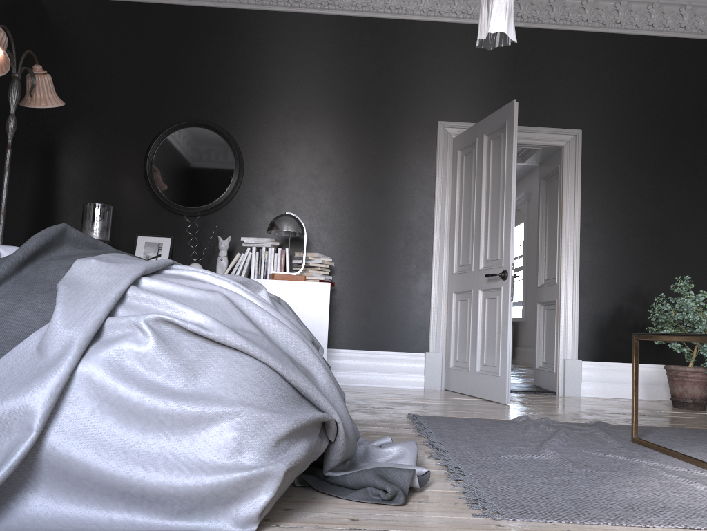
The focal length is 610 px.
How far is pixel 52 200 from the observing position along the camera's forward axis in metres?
5.67

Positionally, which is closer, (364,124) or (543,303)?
(364,124)

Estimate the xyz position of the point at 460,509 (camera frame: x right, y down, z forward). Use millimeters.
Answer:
(314, 679, 1792)

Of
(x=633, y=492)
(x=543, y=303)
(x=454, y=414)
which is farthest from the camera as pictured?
(x=543, y=303)

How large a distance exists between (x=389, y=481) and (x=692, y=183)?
17.5 ft

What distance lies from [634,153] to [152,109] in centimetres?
462

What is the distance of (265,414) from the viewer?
1597 mm

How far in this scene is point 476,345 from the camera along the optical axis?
16.8 ft

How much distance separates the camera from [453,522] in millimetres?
1669

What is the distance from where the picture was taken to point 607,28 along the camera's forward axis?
19.6ft

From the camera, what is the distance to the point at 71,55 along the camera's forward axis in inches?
228

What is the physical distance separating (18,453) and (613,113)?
594cm

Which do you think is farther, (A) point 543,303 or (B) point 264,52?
(A) point 543,303

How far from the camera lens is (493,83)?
591 cm

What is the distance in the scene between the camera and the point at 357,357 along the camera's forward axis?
5.62m

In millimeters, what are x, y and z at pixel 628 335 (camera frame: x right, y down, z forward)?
(2585, 543, 5751)

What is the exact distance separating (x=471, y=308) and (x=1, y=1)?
15.7 feet

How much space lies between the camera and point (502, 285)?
479 cm

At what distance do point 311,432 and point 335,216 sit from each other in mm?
4099

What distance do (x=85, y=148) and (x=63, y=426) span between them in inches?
192

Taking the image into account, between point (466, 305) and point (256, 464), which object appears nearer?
point (256, 464)

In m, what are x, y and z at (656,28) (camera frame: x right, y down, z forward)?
(2.95, -2.43, 5.97)

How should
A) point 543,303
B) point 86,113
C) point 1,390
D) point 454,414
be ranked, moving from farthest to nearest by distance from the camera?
1. point 543,303
2. point 86,113
3. point 454,414
4. point 1,390
